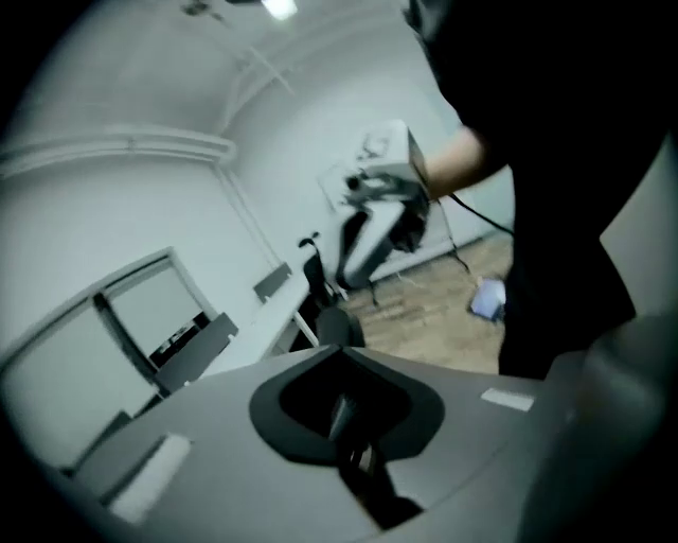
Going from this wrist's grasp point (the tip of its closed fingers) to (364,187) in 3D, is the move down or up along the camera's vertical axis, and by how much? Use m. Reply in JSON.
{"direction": "up", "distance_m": 0.160}

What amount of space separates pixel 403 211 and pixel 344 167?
1951mm

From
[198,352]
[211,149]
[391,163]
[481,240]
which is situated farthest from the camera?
[481,240]

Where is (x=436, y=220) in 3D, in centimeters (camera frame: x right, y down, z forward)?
(132.5, -66.1, 191.7)

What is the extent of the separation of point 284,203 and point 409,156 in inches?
92.84

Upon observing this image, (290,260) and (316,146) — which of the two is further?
(290,260)

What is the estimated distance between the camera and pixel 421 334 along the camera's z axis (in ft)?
4.432

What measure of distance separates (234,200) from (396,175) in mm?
2558

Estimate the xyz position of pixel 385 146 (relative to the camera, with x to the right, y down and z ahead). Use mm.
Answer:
(56, -148, 162)

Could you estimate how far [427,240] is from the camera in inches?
81.13

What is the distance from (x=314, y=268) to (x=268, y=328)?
2.476 ft

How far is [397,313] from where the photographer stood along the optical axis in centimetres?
176.4

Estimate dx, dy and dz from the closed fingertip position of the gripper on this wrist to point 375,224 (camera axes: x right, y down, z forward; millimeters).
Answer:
(33, -103, 61)

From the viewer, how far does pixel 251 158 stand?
1.949 m

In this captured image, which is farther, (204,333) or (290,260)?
(290,260)

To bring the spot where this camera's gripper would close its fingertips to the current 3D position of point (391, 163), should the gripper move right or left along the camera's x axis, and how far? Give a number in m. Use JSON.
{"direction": "right", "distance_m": 0.050}

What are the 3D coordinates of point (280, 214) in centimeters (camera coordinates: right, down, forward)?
(-87.8, -80.9, 223.9)

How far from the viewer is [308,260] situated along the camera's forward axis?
159.6cm

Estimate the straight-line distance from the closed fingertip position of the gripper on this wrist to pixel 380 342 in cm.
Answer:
165.1

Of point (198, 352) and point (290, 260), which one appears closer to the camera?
point (198, 352)

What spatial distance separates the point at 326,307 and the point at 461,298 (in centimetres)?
148.0

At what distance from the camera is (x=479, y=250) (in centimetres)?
179.3

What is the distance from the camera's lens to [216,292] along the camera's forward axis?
137.1 centimetres

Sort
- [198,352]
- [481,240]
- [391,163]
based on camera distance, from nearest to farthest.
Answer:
[391,163], [198,352], [481,240]

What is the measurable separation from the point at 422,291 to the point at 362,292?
3.211 feet

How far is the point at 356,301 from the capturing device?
7.946ft

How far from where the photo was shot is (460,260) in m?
1.810
